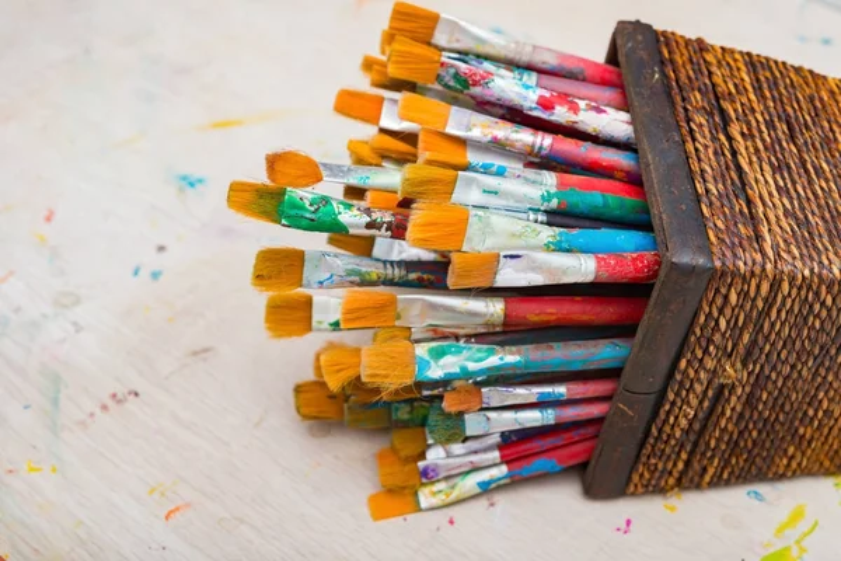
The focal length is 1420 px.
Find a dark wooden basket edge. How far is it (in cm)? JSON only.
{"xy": [673, 269], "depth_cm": 69.6}
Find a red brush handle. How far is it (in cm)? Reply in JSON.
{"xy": [573, 310], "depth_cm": 74.9}
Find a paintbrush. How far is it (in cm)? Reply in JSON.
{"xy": [484, 309], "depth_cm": 74.0}
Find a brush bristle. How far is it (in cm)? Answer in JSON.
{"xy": [438, 226], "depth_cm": 70.0}
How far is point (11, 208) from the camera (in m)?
0.92
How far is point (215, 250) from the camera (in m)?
0.92
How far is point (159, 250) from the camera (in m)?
0.91
